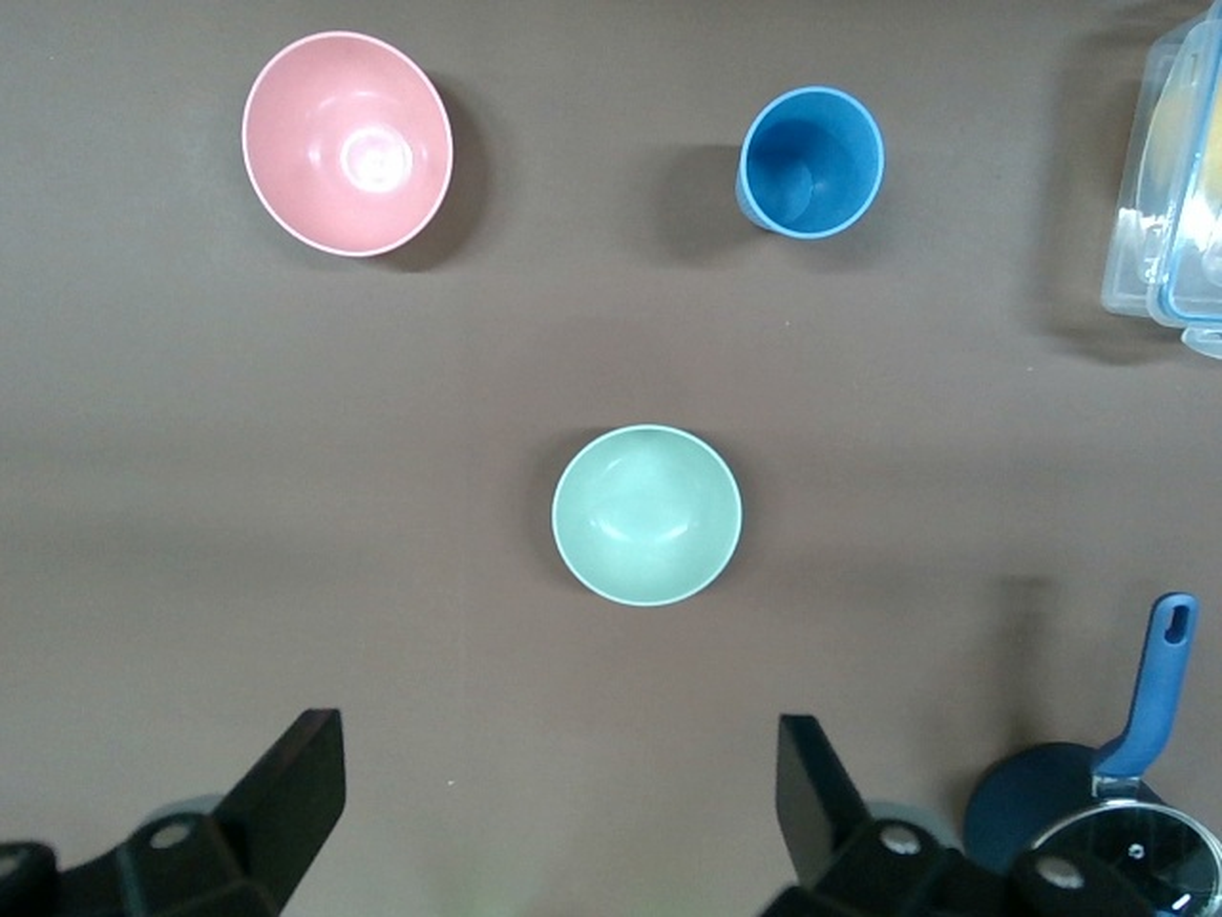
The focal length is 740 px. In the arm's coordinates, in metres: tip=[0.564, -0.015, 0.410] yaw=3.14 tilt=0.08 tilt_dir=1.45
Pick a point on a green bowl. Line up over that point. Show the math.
Green bowl: at (646, 507)
Spot straight below the gripper: (600, 442)
Offset right in the image ≈ 0.034 m
Offset up in the image ≈ -0.059 m
Image right, in the arm's axes = (cos(yaw), sin(yaw)) = (cos(3.14), sin(3.14)) = (-1.000, 0.002)
Image up, in the arm's axes = (-sin(yaw), cos(yaw)) = (-0.002, -1.000)
Move = offset right × image right + offset up × image up = 0.034 × (-1.000, 0.002) + (-0.059) × (-0.002, -1.000) = (-0.034, 0.059) m
Target = tip + move = (0.564, -0.015) + (-0.034, 0.059) = (0.530, 0.044) m
Length of the move = √((-0.034)² + 0.059²) = 0.068 m
Lined up already (within 0.02 m)? 0.068 ≥ 0.02, so no
